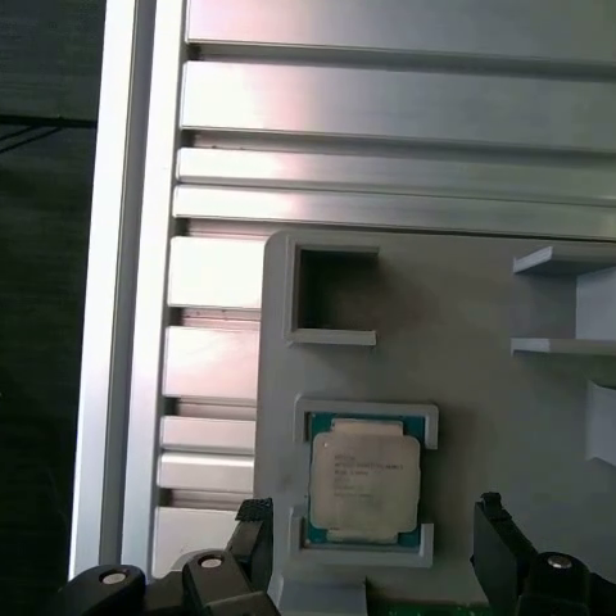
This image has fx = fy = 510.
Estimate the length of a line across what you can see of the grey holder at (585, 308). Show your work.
Real size ≈ 3.8 cm
Edge pixels: (575, 353), (578, 248)
Size in the image = √((578 − 575)² + (353 − 248)²) = 105 px
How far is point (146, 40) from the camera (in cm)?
23.1
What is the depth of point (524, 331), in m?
0.22
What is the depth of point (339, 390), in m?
0.22
